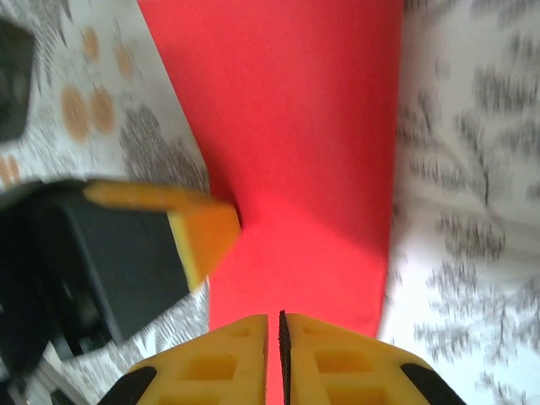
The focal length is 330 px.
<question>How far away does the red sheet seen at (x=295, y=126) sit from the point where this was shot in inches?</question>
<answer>~4.8 inches</answer>
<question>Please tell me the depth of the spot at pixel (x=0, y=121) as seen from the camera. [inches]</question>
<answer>~4.6 inches</answer>
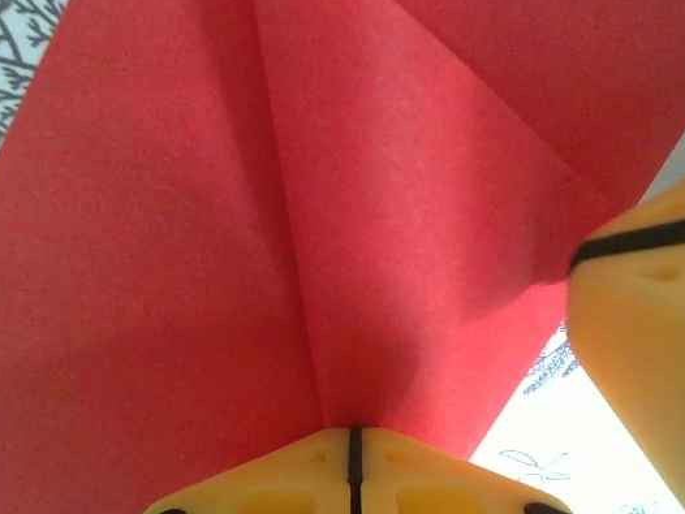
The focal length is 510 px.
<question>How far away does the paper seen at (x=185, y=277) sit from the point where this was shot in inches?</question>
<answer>~3.0 inches</answer>
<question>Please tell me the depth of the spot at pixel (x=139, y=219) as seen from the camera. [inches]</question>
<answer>~2.8 inches</answer>
